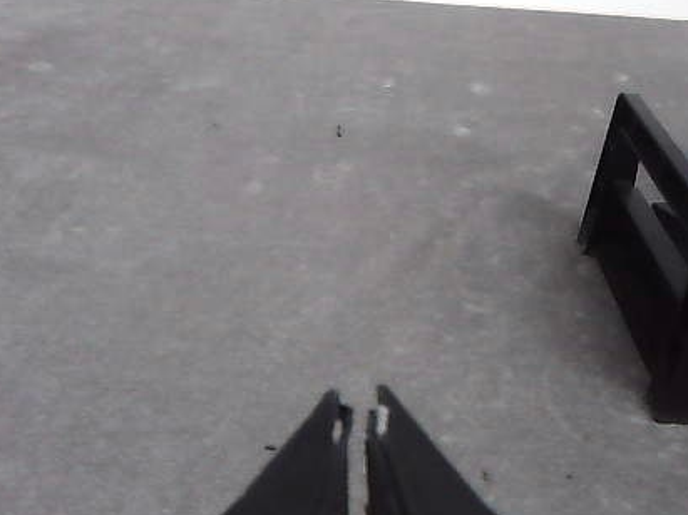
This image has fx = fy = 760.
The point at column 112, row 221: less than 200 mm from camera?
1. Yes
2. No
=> 2.
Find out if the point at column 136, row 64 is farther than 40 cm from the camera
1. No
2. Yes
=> 2.
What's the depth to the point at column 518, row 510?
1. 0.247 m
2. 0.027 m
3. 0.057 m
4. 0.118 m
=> 1.
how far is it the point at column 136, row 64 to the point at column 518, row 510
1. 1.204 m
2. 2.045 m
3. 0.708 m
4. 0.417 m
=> 4.
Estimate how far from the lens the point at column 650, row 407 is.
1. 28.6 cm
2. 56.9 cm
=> 1.
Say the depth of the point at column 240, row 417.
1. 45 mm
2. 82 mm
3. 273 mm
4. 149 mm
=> 3.
